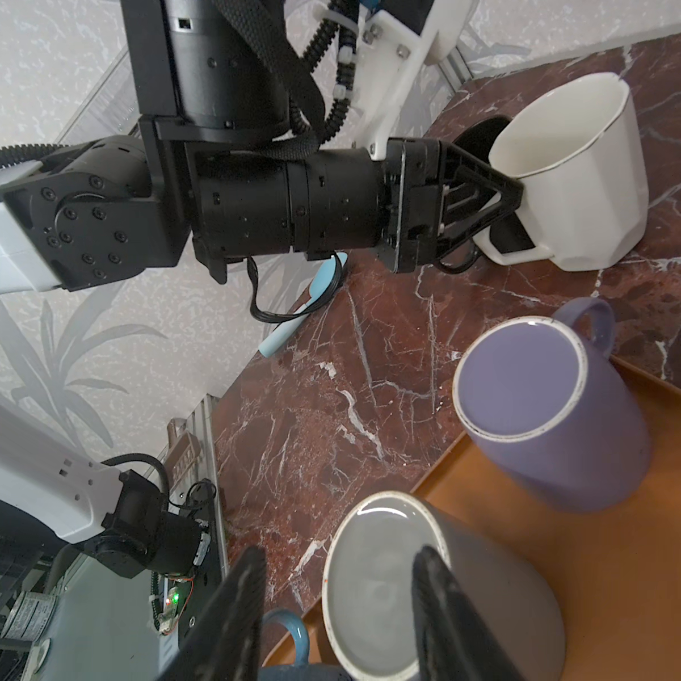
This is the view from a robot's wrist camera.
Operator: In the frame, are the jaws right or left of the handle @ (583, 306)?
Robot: Left.
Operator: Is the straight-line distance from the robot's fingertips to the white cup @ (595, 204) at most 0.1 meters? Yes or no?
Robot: No.
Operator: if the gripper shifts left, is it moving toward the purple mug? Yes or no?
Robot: No.
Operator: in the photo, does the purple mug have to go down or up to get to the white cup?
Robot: Up.
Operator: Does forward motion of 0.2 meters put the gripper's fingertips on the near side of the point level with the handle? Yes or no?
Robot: No.
